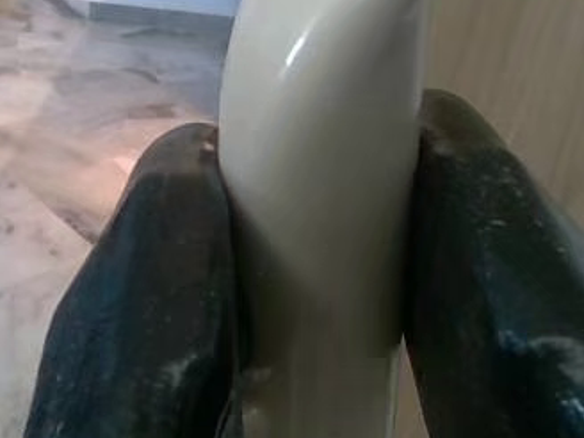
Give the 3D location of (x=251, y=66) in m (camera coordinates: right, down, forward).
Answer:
(-0.004, -0.016, 0.073)

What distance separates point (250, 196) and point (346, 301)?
1.6cm

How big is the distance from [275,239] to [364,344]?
18mm

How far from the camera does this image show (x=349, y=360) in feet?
0.276

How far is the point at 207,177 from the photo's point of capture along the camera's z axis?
0.074m

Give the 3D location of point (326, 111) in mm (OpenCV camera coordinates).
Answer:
(3, -10, 66)

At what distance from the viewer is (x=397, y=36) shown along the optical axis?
64mm

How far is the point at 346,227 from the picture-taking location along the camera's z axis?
0.073 meters

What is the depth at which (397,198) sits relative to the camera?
0.074 metres

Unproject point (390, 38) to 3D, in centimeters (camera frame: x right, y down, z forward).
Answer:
(0.9, -1.6, 6.4)

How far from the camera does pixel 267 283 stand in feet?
0.251

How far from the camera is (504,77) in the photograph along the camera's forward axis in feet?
2.623

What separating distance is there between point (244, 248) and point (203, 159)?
0.011 m

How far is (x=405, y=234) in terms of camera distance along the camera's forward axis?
7.7 cm

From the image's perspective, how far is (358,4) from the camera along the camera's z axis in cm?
6.3
